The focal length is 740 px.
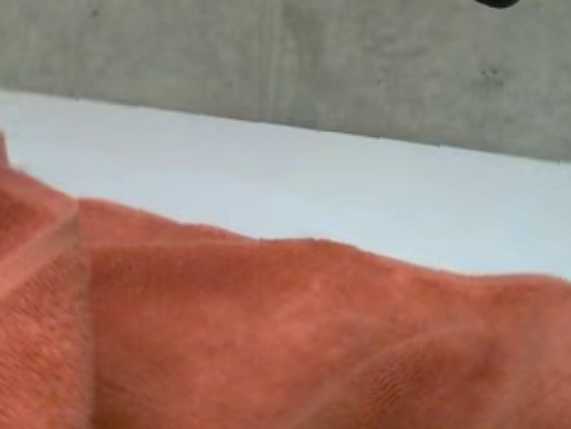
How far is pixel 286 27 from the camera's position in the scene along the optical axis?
2.418ft

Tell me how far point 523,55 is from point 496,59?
0.073 feet

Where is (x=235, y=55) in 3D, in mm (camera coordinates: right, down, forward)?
(-52, -166, 764)

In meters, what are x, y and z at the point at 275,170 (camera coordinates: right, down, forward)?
(-0.010, -0.039, 0.646)

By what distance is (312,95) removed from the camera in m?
0.76

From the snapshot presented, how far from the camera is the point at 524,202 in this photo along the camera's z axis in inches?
23.78

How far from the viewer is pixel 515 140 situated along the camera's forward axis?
2.341ft

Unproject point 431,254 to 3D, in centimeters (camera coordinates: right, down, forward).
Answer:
(9.4, 2.6, 50.7)

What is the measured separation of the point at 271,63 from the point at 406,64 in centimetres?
13.6

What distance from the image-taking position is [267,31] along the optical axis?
2.440 feet

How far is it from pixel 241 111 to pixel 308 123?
7.4 centimetres

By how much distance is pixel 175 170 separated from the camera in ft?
2.08

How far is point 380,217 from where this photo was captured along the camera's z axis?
22.00 inches

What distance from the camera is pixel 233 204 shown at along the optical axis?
567mm

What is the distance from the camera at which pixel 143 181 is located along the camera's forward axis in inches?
23.78

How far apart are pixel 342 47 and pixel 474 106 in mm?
135

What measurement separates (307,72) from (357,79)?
5.2cm
